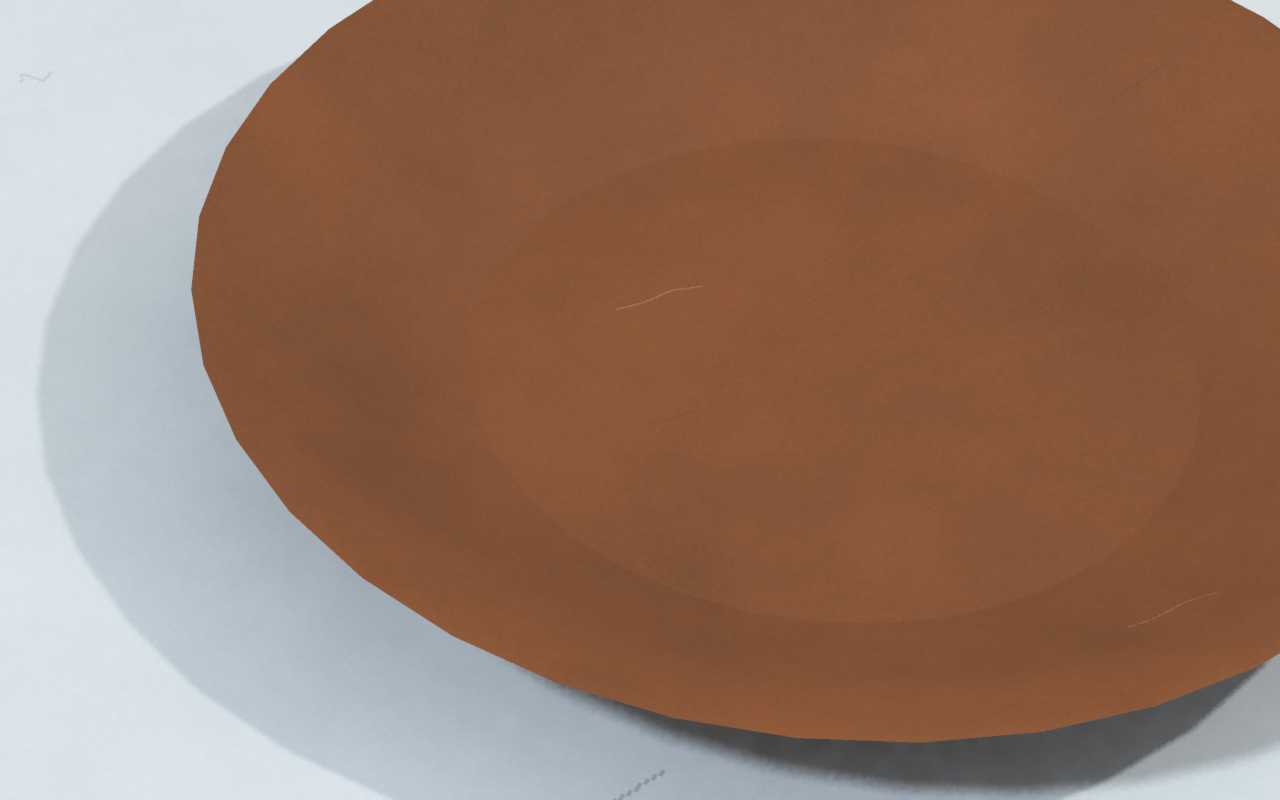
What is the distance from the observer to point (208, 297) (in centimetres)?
85.8

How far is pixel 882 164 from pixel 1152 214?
48 mm

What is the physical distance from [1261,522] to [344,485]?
0.146m

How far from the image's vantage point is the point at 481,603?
0.814 m

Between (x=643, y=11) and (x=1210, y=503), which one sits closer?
(x=1210, y=503)

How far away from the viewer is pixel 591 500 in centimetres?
85.5

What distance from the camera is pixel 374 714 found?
822 millimetres

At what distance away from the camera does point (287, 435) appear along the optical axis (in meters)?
0.839

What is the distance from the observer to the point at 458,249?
89.6 centimetres

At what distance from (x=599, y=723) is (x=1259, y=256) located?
0.154 meters

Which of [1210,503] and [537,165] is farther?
[537,165]

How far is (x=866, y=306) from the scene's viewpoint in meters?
0.894

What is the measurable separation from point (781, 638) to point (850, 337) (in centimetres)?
7.7

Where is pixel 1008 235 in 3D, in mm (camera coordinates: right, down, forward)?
(63, -28, 910)

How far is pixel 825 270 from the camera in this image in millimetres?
901

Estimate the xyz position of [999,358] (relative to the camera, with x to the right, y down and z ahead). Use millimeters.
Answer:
(60, -7, 886)

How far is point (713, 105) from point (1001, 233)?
57mm

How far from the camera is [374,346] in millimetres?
872

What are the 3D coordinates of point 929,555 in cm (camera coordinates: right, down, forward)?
(4.6, 2.5, 84.9)

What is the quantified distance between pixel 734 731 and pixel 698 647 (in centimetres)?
1.4
